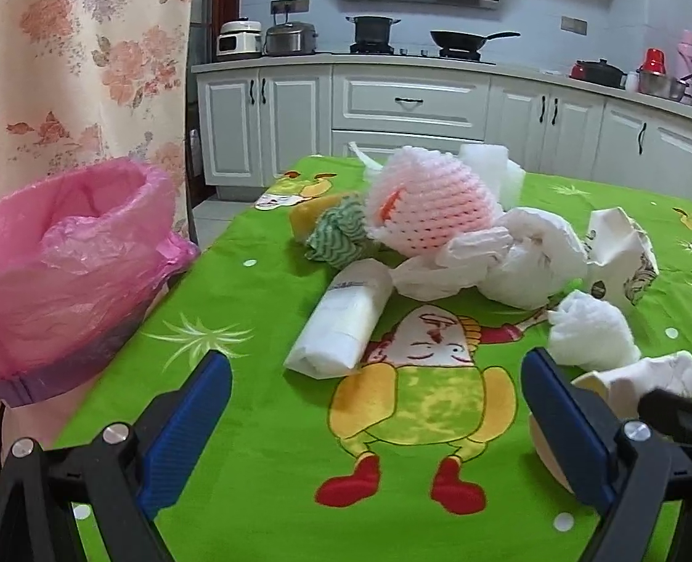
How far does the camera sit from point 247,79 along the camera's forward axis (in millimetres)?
1675

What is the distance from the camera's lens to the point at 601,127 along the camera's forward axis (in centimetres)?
140.0

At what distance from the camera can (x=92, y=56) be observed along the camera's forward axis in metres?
0.389

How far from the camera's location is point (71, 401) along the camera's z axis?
201mm

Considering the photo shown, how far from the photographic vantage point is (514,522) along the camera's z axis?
128 mm

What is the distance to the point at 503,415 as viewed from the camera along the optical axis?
17.8 cm

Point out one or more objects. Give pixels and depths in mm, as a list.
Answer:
- pink plastic-bag-lined bin (52,271): 167 mm

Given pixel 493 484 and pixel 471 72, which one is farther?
pixel 471 72

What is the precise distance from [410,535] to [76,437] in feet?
0.588

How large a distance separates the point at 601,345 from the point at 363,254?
0.162m

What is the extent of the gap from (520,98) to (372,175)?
1520 millimetres

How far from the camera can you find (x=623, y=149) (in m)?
1.215

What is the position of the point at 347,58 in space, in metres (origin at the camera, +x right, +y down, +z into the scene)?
(-0.010, -1.007, 1.520)

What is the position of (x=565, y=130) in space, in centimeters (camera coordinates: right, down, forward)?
(102.7, -69.8, 146.5)

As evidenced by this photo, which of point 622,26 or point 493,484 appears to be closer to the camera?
point 493,484

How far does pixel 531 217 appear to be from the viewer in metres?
0.226

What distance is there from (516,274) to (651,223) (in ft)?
1.095
